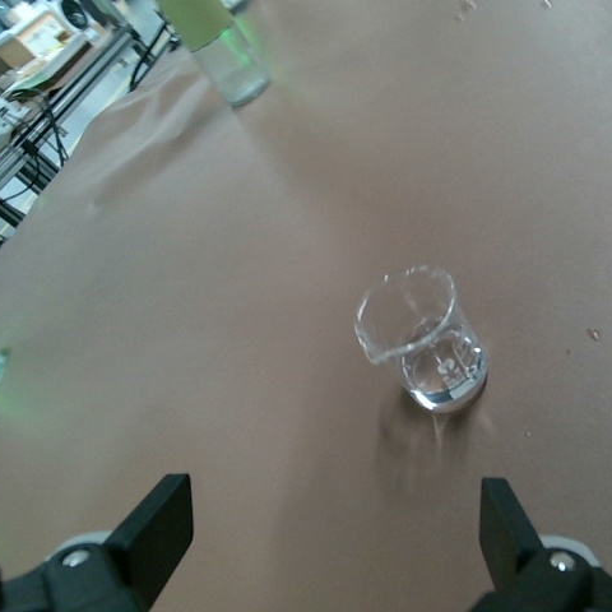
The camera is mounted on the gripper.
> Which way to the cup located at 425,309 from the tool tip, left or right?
right
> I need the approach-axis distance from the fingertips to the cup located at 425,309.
around 132 millimetres
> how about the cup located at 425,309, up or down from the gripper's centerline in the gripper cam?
up
